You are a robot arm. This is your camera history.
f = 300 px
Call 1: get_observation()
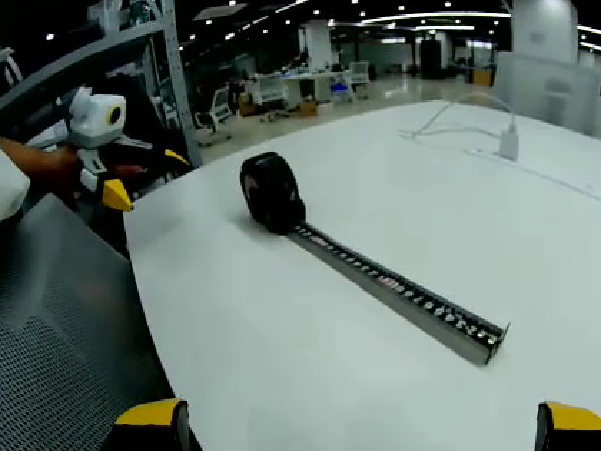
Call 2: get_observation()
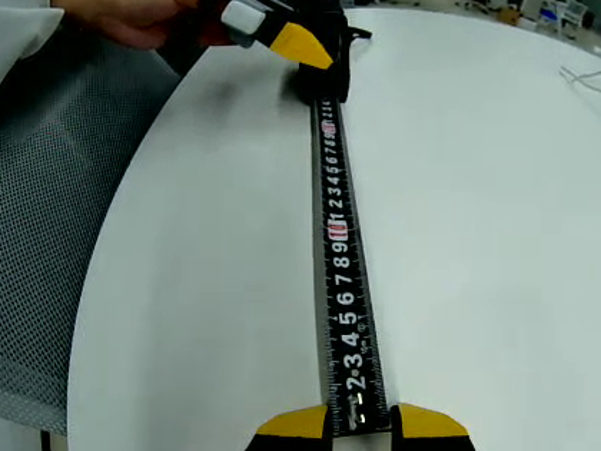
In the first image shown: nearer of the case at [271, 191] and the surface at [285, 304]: The surface at [285, 304].
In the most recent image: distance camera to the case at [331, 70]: 23 centimetres.
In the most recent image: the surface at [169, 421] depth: 12 centimetres.
